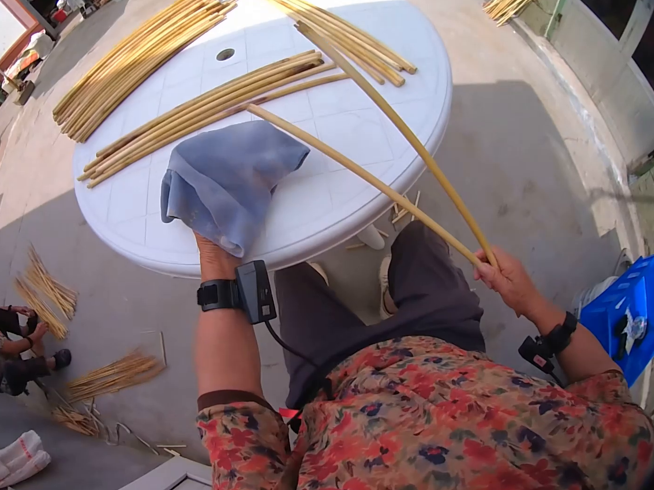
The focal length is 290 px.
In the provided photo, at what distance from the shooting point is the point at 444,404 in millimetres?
225

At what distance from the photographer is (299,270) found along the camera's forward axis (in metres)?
0.63

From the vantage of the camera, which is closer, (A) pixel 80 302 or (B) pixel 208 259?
(B) pixel 208 259

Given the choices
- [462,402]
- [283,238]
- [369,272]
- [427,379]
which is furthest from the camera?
[369,272]

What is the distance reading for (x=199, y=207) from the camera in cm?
31.6

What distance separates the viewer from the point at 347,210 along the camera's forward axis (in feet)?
1.25

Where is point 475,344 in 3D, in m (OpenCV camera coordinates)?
(0.291, 0.191, 0.481)

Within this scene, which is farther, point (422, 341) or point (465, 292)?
point (465, 292)

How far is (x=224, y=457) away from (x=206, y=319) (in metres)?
0.16

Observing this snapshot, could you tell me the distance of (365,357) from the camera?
429 mm

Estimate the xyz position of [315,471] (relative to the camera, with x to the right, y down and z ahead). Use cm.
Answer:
(-0.1, 19.8, 19.5)

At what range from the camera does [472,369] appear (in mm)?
257

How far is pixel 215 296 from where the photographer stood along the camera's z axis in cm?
31.6

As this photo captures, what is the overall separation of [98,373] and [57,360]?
445 millimetres

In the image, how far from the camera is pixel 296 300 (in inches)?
23.72

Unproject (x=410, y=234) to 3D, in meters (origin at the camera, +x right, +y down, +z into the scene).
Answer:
(0.198, -0.023, 0.662)

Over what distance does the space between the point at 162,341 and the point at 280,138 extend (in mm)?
1148

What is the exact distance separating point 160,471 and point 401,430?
1046mm

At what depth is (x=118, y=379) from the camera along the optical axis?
104.5 centimetres

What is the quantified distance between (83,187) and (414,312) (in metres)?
0.74

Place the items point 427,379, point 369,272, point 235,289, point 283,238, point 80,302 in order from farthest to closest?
point 80,302 > point 369,272 > point 283,238 > point 235,289 > point 427,379

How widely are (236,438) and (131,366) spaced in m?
1.26

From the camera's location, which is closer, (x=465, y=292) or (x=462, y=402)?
(x=462, y=402)
